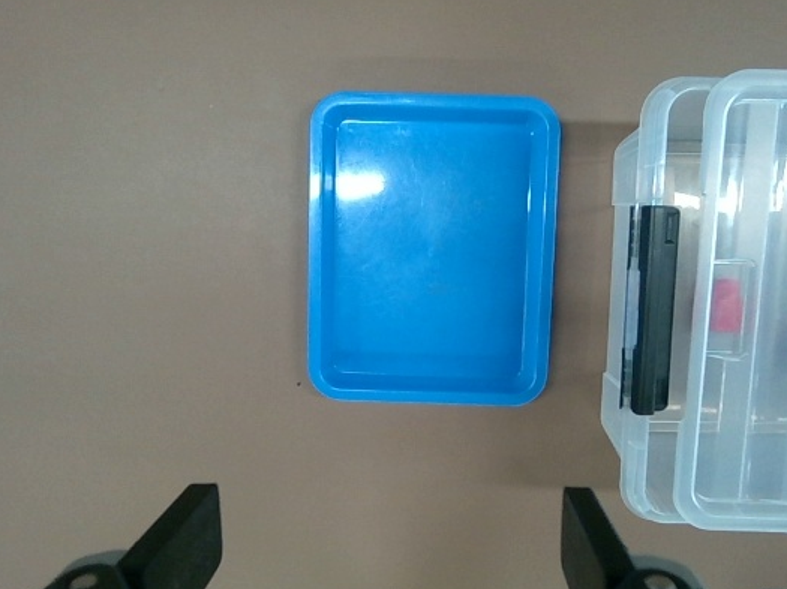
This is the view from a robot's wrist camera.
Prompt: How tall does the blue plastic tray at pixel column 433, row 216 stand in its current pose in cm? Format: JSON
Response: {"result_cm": 2.7}

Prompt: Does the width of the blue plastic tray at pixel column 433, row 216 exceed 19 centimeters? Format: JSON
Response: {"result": true}

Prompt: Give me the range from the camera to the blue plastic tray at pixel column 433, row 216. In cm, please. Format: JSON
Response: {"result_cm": 64.7}

